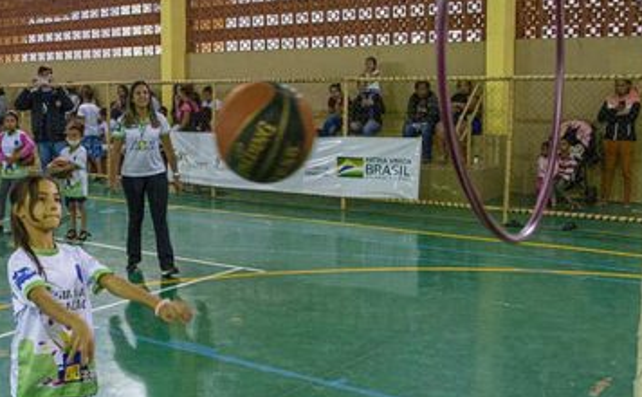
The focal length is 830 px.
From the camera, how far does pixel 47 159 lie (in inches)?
608

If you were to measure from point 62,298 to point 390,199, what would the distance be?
11.2 m

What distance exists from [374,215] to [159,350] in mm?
8106

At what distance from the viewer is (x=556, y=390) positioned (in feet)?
20.3

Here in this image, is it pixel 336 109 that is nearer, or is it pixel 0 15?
pixel 336 109

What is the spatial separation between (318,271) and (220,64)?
11674mm

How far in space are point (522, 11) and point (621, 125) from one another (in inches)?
127

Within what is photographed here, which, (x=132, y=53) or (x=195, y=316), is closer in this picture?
(x=195, y=316)

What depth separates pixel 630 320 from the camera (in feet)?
26.8

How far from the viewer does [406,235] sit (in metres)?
12.6

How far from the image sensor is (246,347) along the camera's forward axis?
698 centimetres

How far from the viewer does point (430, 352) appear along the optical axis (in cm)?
701

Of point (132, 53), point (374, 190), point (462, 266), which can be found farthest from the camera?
point (132, 53)

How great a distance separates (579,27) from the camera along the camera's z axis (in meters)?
16.7

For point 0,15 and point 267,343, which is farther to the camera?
point 0,15

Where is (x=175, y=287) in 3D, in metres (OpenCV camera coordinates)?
(-1.60, 0.98, 8.95)

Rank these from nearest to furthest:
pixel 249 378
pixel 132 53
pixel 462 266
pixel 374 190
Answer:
pixel 249 378 → pixel 462 266 → pixel 374 190 → pixel 132 53

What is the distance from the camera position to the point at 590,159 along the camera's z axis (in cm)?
1581

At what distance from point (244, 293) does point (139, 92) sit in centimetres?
240

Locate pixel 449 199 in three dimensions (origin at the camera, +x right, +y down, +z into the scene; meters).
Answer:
(2.30, 0.02, 15.57)

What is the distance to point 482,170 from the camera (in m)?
15.5

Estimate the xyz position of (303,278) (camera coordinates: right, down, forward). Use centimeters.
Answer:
(-21, 93, 960)

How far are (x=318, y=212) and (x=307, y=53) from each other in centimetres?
573
